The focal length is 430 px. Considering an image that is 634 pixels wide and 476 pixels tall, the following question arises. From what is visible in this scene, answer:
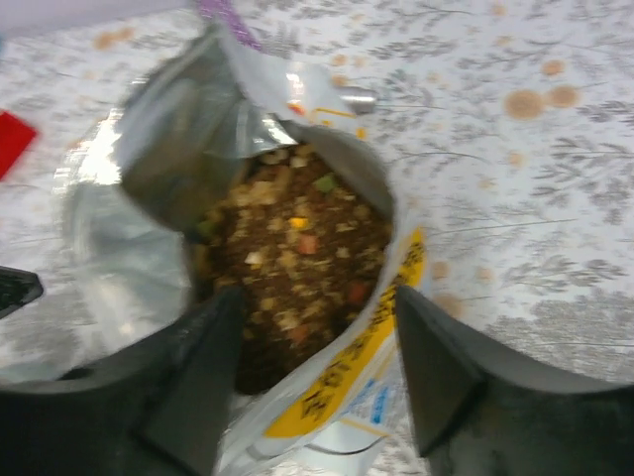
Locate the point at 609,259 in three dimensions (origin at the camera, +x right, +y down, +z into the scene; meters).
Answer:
(0.275, 0.020, 0.396)

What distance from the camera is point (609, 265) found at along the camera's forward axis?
0.40 m

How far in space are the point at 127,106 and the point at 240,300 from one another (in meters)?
0.13

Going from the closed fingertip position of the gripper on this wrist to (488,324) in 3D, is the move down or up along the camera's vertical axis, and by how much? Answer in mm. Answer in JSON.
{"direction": "down", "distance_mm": 63}

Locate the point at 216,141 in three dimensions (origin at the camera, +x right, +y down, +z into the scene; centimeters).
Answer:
(-6.6, -6.3, 28.1)

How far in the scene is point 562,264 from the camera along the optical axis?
407 millimetres

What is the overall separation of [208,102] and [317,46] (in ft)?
1.25

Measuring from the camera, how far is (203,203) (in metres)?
0.32

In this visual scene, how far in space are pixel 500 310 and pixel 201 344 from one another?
1.227 feet

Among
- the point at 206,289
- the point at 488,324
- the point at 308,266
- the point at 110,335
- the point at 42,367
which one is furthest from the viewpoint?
the point at 42,367

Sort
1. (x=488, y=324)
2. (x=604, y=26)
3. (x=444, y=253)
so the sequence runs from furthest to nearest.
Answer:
1. (x=604, y=26)
2. (x=444, y=253)
3. (x=488, y=324)

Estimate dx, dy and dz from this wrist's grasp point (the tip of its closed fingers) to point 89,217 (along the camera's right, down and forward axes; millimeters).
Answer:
(-117, -30, 70)

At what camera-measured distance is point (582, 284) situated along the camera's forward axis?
39.6 cm

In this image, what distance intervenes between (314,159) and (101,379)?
28.6cm

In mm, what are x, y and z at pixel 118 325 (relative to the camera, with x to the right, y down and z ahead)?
(-96, 42, 207)

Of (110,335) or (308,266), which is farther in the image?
(308,266)

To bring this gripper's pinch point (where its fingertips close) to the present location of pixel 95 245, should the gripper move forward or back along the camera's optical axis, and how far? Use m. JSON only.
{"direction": "forward", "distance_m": 0.074}

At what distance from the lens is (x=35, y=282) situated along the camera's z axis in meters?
0.21

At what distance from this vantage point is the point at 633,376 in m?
0.36

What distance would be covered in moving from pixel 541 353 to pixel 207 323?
375mm

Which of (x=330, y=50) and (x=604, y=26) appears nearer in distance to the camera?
(x=604, y=26)

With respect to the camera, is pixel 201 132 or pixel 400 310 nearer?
pixel 400 310

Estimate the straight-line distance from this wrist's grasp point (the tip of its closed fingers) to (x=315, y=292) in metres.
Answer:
0.15

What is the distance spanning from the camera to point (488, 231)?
43.6 centimetres

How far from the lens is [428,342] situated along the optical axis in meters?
0.10

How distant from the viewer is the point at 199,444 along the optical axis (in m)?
0.10

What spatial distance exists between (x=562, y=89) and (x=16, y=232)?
73.8 centimetres
